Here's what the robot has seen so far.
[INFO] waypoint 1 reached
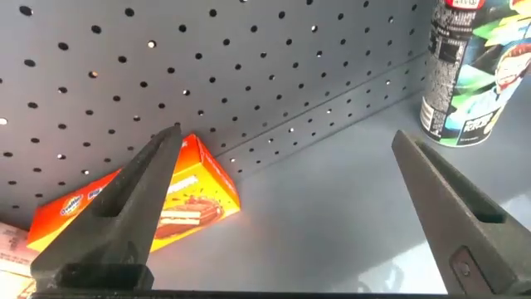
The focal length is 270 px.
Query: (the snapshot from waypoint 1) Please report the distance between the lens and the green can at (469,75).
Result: Around 22.0 centimeters.
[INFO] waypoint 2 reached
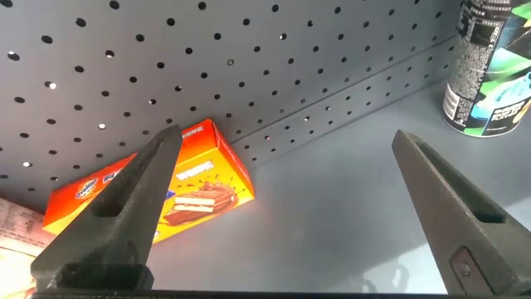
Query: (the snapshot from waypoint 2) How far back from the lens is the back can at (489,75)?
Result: Around 22.1 centimeters.
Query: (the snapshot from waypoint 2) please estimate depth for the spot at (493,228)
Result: Around 7.5 centimeters.
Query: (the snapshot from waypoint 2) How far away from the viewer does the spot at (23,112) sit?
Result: Around 20.1 centimeters.
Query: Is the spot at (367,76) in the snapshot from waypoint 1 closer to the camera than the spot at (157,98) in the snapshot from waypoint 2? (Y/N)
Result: N.
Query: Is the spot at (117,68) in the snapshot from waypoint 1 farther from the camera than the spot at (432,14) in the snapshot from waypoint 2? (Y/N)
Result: N.
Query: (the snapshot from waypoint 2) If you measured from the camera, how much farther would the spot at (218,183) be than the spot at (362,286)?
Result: Around 4.0 centimeters.
